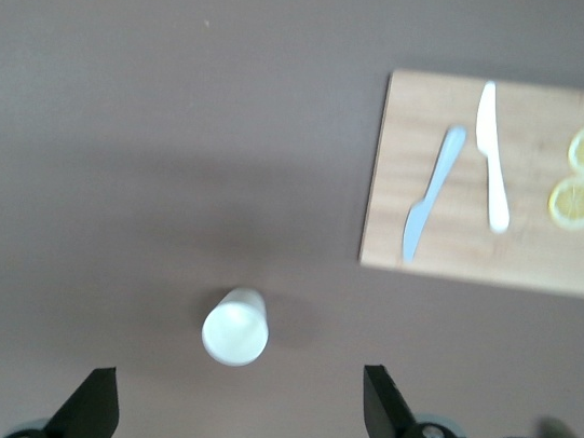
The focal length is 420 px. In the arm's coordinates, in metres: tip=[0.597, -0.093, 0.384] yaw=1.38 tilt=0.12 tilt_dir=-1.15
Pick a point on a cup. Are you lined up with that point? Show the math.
Cup: at (235, 327)
Where the gripper would land: (285, 212)
Gap right in the picture ≈ -0.054 m
Gap up in the picture ≈ -0.125 m
Picture right, in the arm's axes = (cos(yaw), sin(yaw)) = (cos(1.38), sin(1.38)) = (0.190, 0.982)
Picture up, in the arm's axes = (-sin(yaw), cos(yaw)) = (-0.982, 0.190)
Move = gap right · picture right + gap up · picture up = -0.054 · (0.190, 0.982) + (-0.125) · (-0.982, 0.190) = (0.112, -0.077) m
New position = tip + move = (0.597, -0.093) + (0.112, -0.077) = (0.709, -0.170) m
Distance to move = √(0.112² + (-0.077)²) = 0.136 m
Lined up (within 0.02 m)? 0.136 ≥ 0.02, so no
